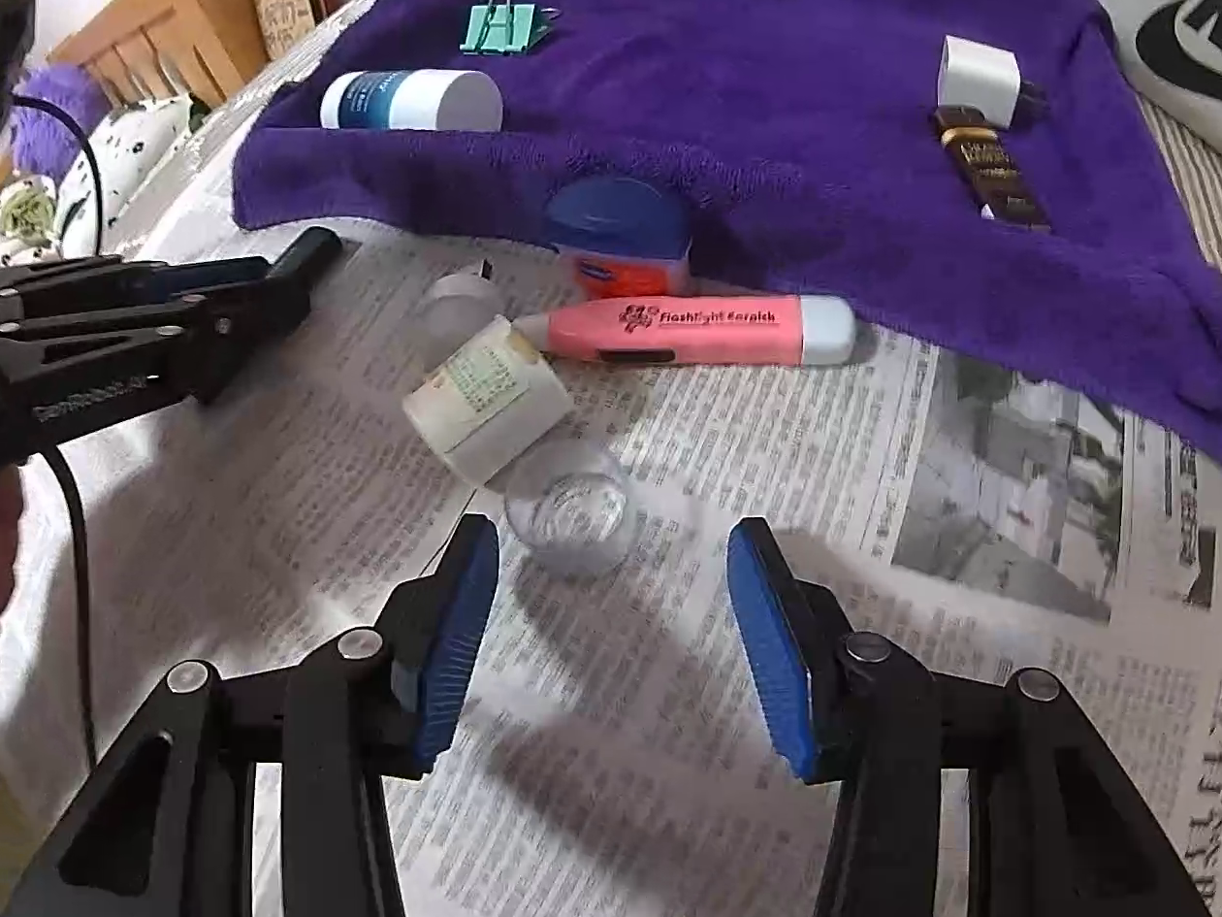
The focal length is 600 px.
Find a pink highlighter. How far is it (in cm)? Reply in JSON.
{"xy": [697, 331], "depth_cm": 14.4}
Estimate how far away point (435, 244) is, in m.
0.198
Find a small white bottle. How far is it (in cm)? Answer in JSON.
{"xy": [489, 409], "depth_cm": 13.0}
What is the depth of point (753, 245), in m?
0.148
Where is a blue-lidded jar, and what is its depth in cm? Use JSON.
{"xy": [620, 234], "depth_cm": 13.9}
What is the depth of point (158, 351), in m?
0.117
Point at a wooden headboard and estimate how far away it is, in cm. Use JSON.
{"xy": [183, 1], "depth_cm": 57.2}
